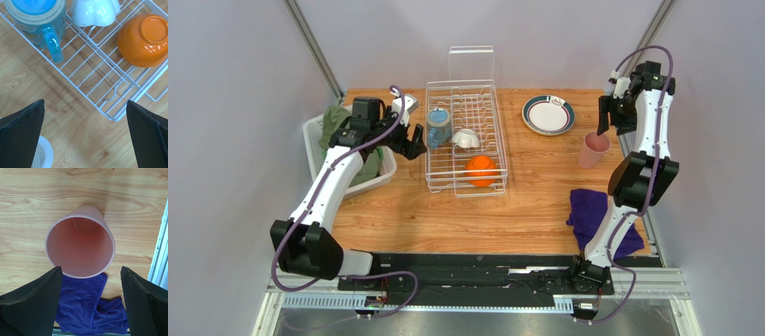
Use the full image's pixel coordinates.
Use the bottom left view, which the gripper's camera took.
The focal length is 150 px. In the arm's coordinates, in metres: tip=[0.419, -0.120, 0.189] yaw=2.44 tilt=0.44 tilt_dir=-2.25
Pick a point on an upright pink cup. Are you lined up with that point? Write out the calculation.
Upright pink cup: at (80, 243)
Going straight down, the gripper lands at: (93, 224)
Error right in the image: about -0.022 m
Error up in the image: about -0.024 m
Image right, in the arm's axes = (cos(yaw), sin(yaw)) = (cos(2.44), sin(2.44)) = (-0.764, 0.645)
Image up, in the arm's axes = (-sin(yaw), cos(yaw)) = (-0.645, -0.764)
Move = error right * image right + error up * image up = -0.022 * (-0.764, 0.645) + (-0.024) * (-0.645, -0.764) = (0.032, 0.004) m
Goal = tip + move = (0.419, -0.120) + (0.032, 0.004) = (0.451, -0.116) m
Length of the move = sqrt(0.032^2 + 0.004^2) = 0.032 m
Lined up (within 0.02 m)? 0.032 >= 0.02, so no
